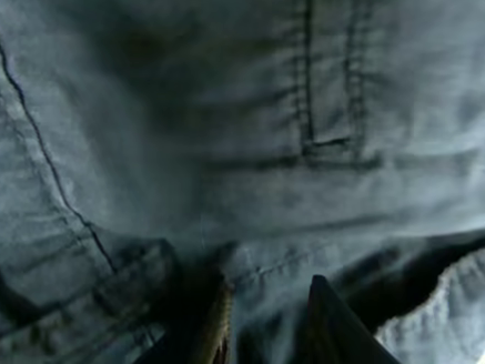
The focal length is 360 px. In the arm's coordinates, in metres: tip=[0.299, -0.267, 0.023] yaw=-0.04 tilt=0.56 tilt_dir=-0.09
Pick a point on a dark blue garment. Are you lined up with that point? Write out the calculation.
Dark blue garment: pixel (273, 124)
Where the gripper would land: (255, 274)
Error right in the image: about 0.006 m
Error up in the image: about 0.043 m
Image right, in the arm's axes = (cos(yaw), sin(yaw)) = (cos(-0.04), sin(-0.04)) = (0.999, -0.040)
Image up, in the arm's axes = (-sin(yaw), cos(yaw)) = (0.040, 0.999)
Move = error right * image right + error up * image up = 0.006 * (0.999, -0.040) + 0.043 * (0.040, 0.999) = (0.008, 0.043) m
Goal = tip + move = (0.299, -0.267) + (0.008, 0.043) = (0.307, -0.224) m
Distance to move = sqrt(0.008^2 + 0.043^2) = 0.044 m
Lined up (within 0.02 m)? 0.044 >= 0.02, so no
